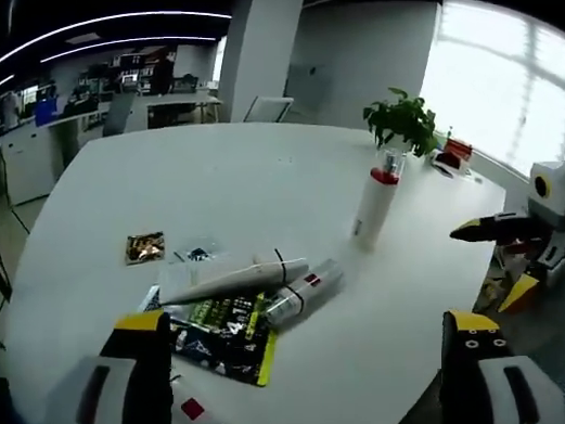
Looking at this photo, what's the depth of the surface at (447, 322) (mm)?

~84 mm

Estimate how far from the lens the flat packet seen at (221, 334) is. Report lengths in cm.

~20.9 cm

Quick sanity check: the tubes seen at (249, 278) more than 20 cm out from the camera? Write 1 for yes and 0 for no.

1

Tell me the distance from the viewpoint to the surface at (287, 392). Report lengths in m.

~0.166 m

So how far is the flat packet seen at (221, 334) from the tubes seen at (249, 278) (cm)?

~7.7 cm

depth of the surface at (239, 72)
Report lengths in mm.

~2407 mm

